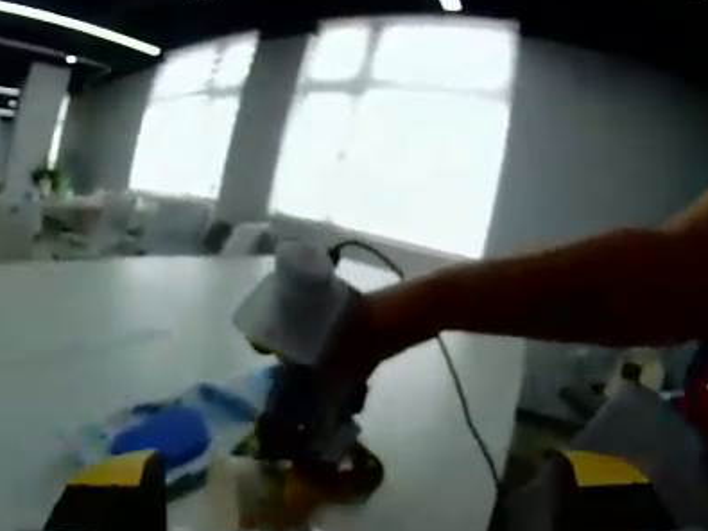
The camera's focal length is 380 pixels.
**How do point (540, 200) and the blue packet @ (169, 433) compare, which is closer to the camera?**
The blue packet @ (169, 433) is closer.

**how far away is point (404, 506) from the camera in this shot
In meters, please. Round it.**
About 0.3 metres from the camera.

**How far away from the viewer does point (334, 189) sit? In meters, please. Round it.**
Point (334, 189) sits about 2.9 metres away.

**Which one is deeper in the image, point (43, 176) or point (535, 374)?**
The more distant is point (43, 176).

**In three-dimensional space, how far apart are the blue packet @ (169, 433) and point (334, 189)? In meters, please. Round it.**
2.7 metres

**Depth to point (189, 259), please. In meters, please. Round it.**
Its depth is about 1.3 metres.

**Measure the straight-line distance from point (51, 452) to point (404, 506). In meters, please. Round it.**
They're about 0.3 metres apart.

